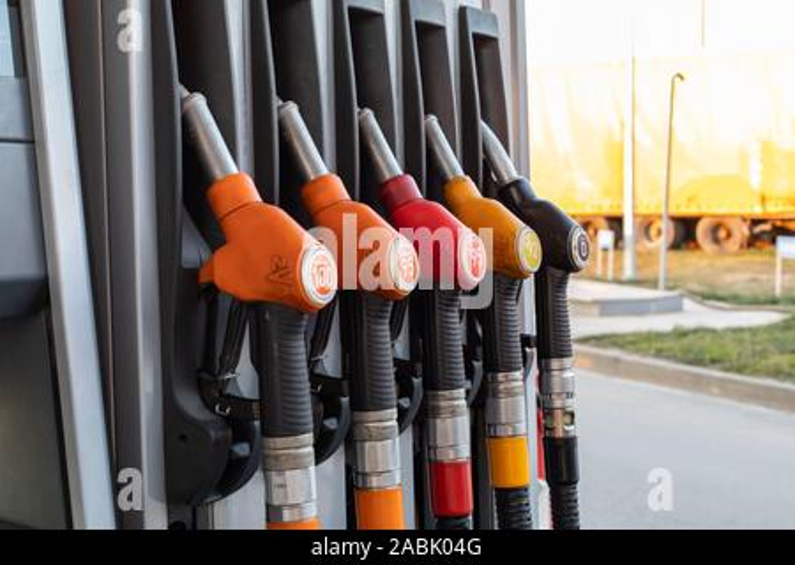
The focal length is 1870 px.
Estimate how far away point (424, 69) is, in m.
2.574
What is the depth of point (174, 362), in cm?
214.9
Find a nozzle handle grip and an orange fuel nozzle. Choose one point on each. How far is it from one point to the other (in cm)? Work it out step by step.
Nozzle handle grip: pixel (283, 371), depth ≈ 209.9 cm
Orange fuel nozzle: pixel (255, 232), depth ≈ 207.3 cm
Gap across the image ≈ 15.9 cm
Depth gap = 209.9 - 207.3 = 2.6 cm
Straight-line distance = √(gap across the image² + depth gap²) = √(15.9² + 2.6²) = 16.1 cm
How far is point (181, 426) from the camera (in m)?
2.148
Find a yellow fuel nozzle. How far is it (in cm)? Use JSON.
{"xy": [484, 212], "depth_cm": 244.0}
